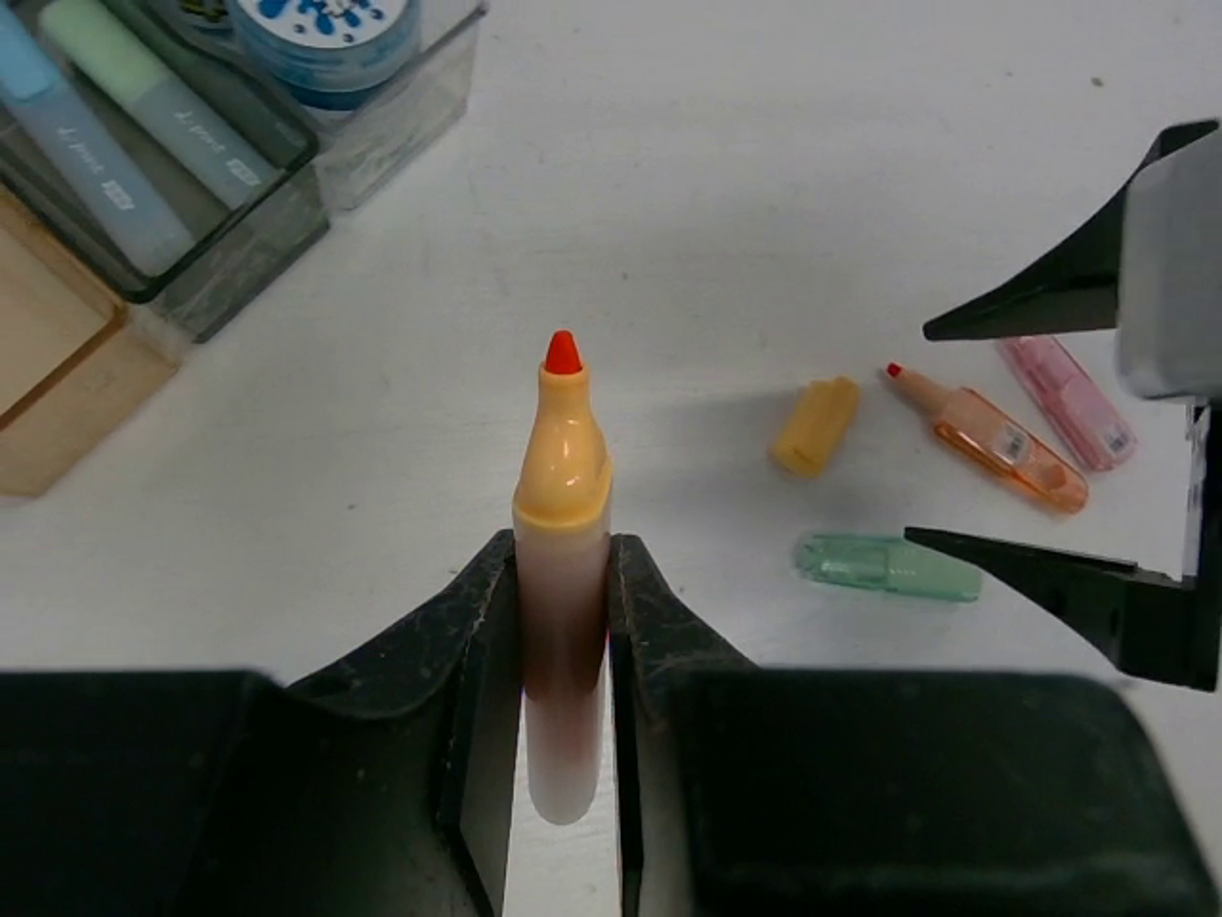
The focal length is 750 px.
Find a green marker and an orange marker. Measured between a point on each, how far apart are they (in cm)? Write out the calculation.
Green marker: at (863, 562), depth ≈ 32.5 cm
Orange marker: at (969, 421), depth ≈ 34.3 cm
Offset in the image plane ≈ 8.3 cm
Depth offset = 34.3 - 32.5 = 1.8 cm
Total distance = √(offset in the image plane² + depth offset²) = √(8.3² + 1.8²) = 8.5 cm
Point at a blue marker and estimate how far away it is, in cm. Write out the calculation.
Position in the image: (58, 119)
Edges: (52, 161), (100, 123)
Apparent span = √((100 - 52)² + (161 - 123)²) = 61 px
Physical span ≈ 2.2 cm
Distance from the camera = focal length × physical span / apparent span = 750 × 2.2 / 61 = 27.0 cm
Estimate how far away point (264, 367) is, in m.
0.294
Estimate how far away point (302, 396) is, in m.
0.296
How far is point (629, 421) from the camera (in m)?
0.322
